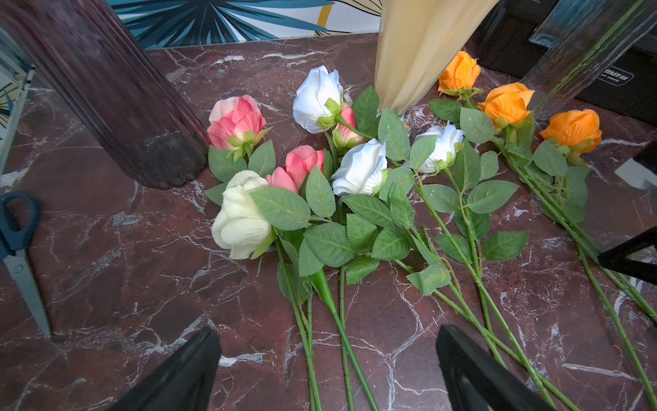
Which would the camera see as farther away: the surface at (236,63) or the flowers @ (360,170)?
the surface at (236,63)
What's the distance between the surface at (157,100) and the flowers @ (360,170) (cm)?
~21.5 cm
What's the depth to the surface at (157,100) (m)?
~0.227 m
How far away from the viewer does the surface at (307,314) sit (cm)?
~25.3 cm
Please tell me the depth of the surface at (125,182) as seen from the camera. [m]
~0.292 m
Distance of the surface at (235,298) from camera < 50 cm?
yes
